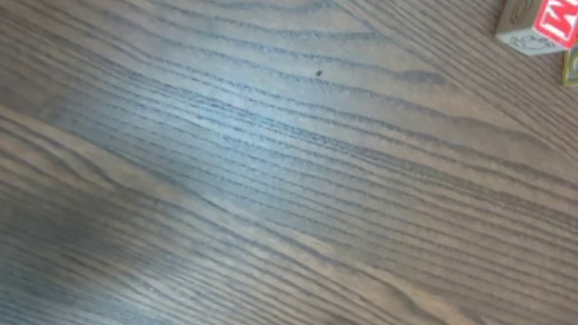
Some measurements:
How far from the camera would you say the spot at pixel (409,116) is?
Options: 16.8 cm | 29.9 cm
29.9 cm
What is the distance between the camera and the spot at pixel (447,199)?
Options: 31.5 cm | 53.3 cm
31.5 cm
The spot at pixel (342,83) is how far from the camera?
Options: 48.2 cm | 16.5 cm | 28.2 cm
28.2 cm
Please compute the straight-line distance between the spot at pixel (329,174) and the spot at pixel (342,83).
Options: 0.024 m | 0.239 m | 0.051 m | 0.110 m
0.051 m
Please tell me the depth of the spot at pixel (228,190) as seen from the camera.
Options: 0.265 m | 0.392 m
0.265 m
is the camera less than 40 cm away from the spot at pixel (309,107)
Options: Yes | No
Yes
